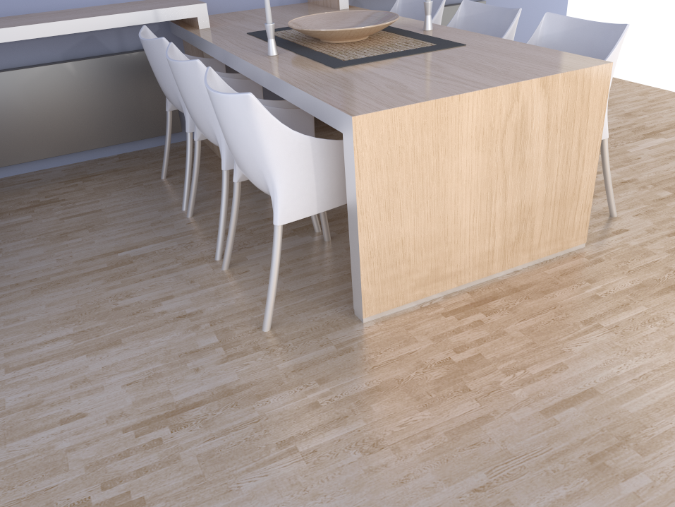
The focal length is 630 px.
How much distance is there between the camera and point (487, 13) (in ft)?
10.1

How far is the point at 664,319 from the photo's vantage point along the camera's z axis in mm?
2038

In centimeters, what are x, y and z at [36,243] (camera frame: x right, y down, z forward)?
(-136, -4, 283)

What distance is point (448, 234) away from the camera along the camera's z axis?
6.99ft

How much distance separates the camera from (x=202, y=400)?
6.05ft

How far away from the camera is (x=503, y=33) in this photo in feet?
9.73

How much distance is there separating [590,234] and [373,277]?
1.07 meters

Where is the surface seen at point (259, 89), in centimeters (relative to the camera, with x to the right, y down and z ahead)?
(-35, -74, 284)

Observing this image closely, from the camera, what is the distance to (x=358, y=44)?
2678 mm

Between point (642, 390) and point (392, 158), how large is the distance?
978 millimetres

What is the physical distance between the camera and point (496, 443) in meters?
1.62

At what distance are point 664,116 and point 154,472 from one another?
3587 millimetres

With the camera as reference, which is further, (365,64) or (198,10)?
(198,10)

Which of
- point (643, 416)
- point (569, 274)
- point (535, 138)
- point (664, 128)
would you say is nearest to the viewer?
point (643, 416)

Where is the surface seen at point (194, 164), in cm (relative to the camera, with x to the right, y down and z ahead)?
(-65, -41, 286)

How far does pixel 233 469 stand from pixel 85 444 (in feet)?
1.44

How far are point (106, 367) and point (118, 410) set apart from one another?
227 millimetres

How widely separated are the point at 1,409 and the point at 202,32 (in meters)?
2.11

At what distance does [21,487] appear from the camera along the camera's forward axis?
160cm

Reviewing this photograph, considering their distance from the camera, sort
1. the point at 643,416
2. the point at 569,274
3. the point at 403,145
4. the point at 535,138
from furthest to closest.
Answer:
the point at 569,274
the point at 535,138
the point at 403,145
the point at 643,416

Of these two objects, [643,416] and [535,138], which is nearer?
[643,416]

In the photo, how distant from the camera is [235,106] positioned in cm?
186

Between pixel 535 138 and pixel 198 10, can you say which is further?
pixel 198 10
